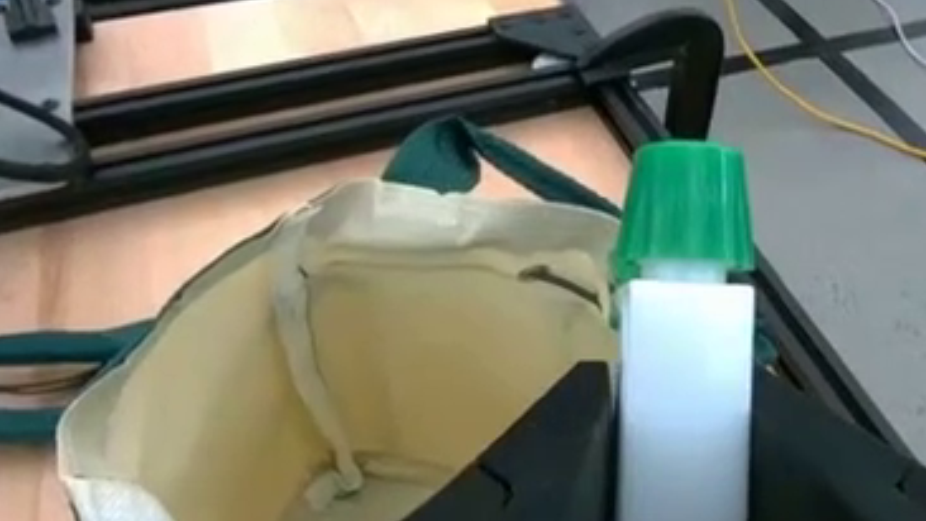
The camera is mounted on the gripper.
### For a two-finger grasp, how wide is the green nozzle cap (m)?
0.015 meters

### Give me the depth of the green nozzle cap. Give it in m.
0.094 meters

